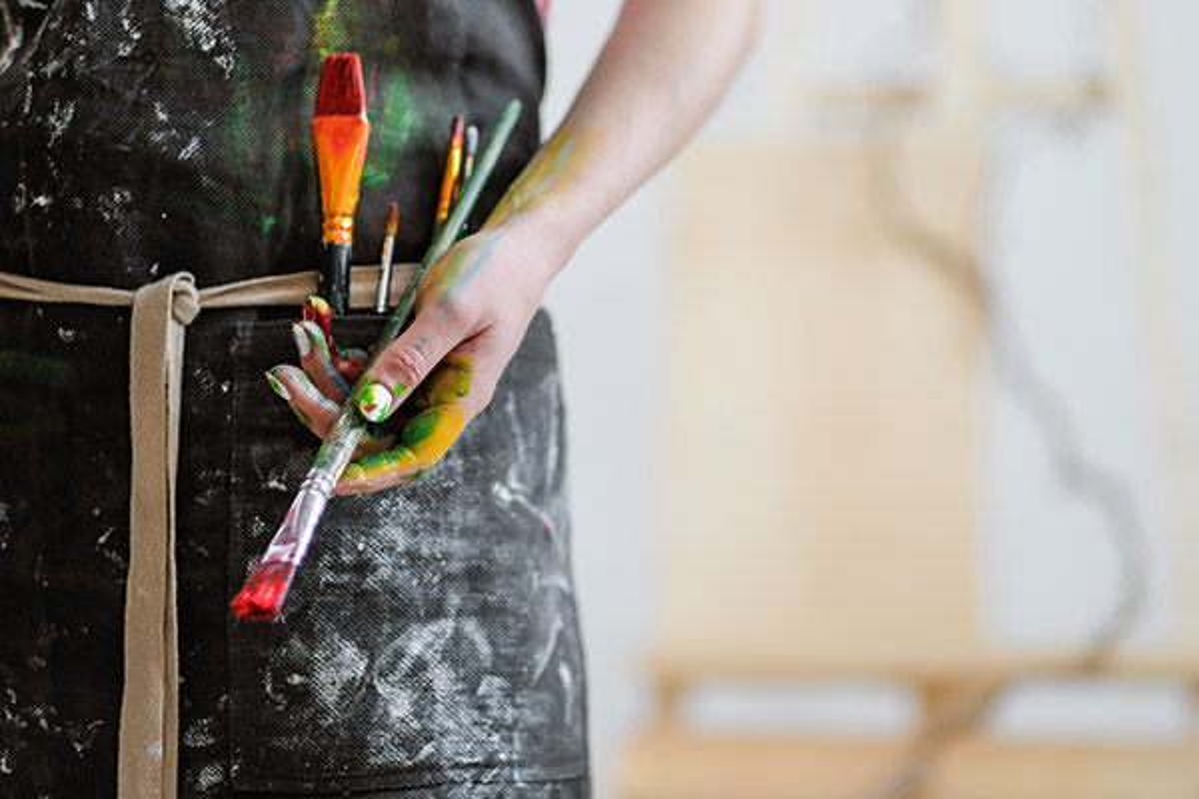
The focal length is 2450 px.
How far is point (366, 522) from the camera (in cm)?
131.5
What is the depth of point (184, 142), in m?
1.343
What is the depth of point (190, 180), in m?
1.343
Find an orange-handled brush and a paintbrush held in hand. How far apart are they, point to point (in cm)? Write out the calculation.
Orange-handled brush: pixel (338, 166), depth ≈ 131.2 cm
Paintbrush held in hand: pixel (348, 420), depth ≈ 119.4 cm
Gap in the image plane ≈ 13.6 cm
Depth gap = 131.2 − 119.4 = 11.8 cm
Distance = √(gap in the image plane² + depth gap²) = √(13.6² + 11.8²) = 18.0 cm
